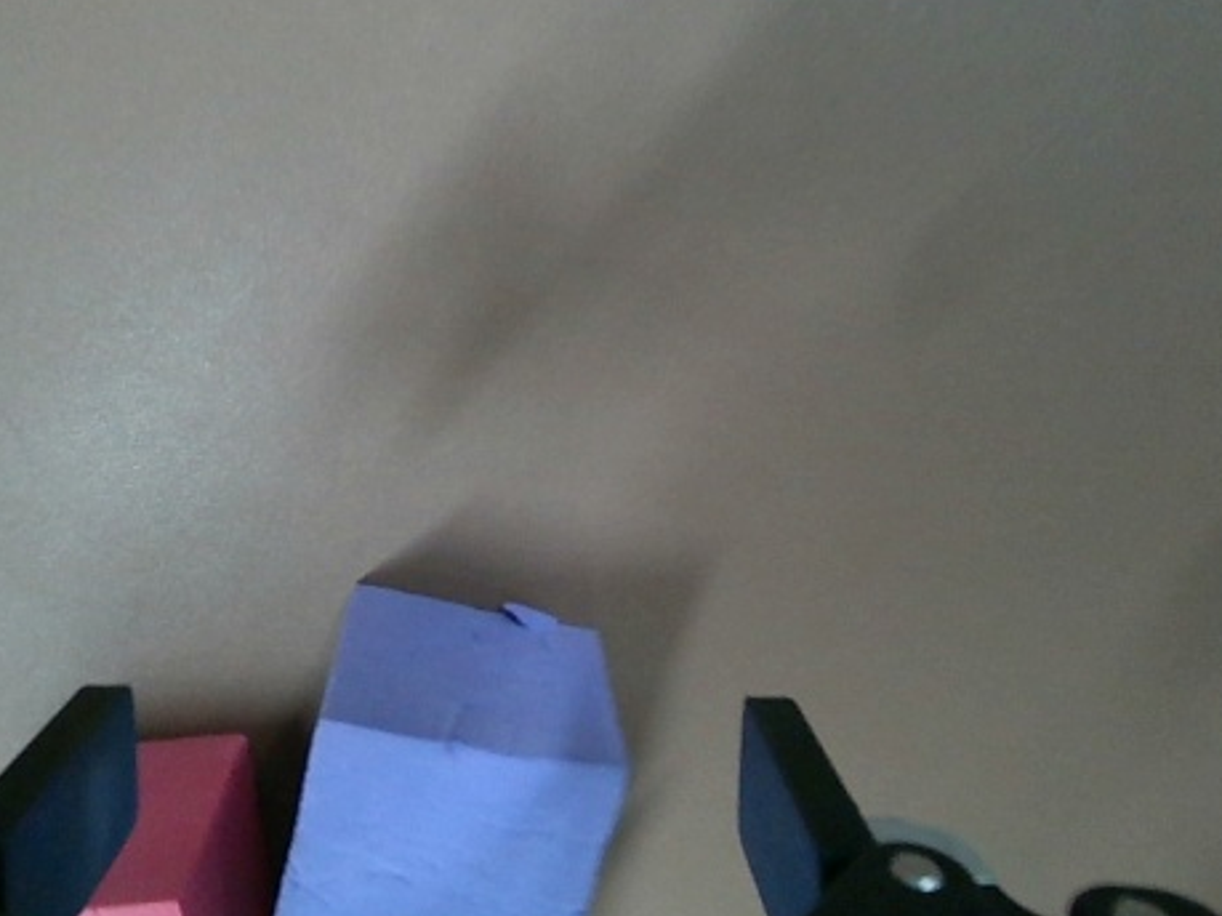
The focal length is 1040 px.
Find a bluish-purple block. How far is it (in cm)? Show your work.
Pixel: (456, 813)
Edge pixels: (308, 765), (616, 828)
Size in pixels = sqrt((616 - 308)^2 + (828 - 765)^2) = 314 px
True size: about 6.2 cm
Distance = focal length * true size / size in pixels = 1040 * 6.2 / 314 = 20.5 cm
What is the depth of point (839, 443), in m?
0.247
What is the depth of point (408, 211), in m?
0.235
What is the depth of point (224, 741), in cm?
26.3
